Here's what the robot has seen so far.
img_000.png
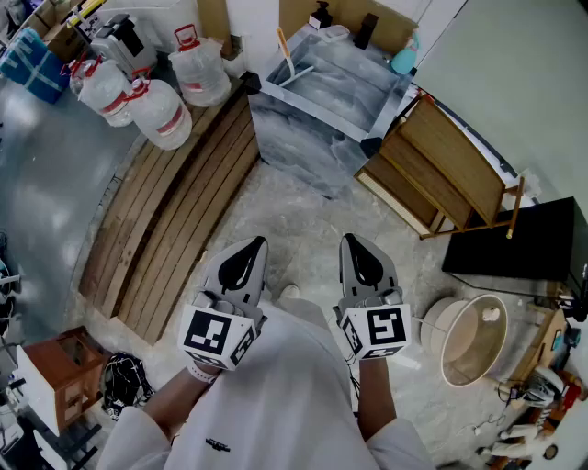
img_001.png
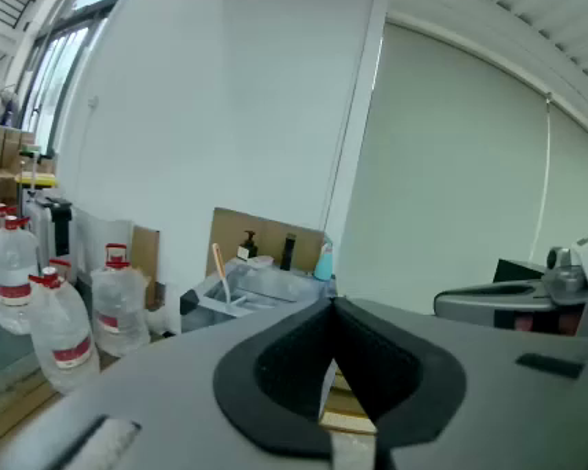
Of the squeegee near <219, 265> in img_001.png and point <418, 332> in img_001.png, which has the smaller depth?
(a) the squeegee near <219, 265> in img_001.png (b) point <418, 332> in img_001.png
(b)
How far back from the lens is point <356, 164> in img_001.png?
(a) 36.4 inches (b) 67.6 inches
(a)
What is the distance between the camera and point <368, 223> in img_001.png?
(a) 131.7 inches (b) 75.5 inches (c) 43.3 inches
(c)
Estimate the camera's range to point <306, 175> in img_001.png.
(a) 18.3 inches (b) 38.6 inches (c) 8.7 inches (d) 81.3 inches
(b)
